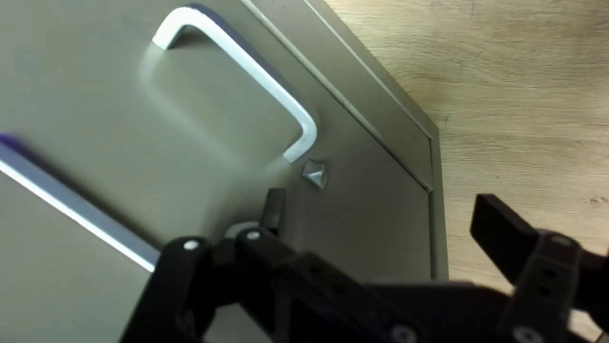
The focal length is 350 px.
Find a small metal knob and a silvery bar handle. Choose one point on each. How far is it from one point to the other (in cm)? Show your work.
Small metal knob: pixel (315, 173), depth ≈ 20.7 cm
Silvery bar handle: pixel (259, 75), depth ≈ 17.8 cm
Offset in the image plane ≈ 5.8 cm
Depth offset = 20.7 - 17.8 = 2.9 cm
Straight-line distance = √(offset in the image plane² + depth offset²) = √(5.8² + 2.9²) = 6.5 cm
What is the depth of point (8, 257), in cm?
10.0
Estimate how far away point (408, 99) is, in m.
0.390
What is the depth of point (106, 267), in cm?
11.4
